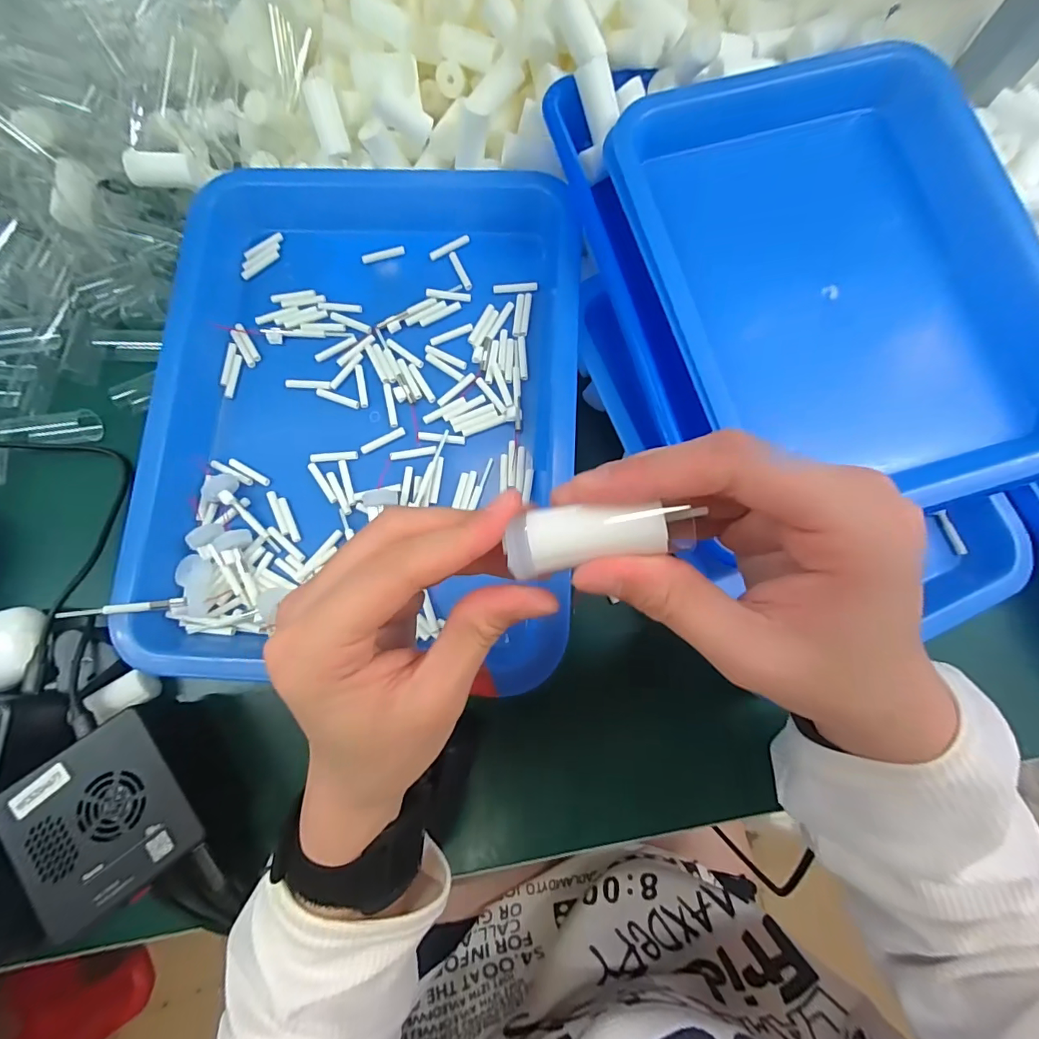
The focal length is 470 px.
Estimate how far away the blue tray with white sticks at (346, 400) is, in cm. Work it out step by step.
Edge pixels: (261, 169), (261, 684)
Physical size ≈ 33.3 cm
Apparent size = 684 - 169 = 515 px
Depth = focal length × physical size / apparent size = 470 × 33.3 / 515 = 30.4 cm
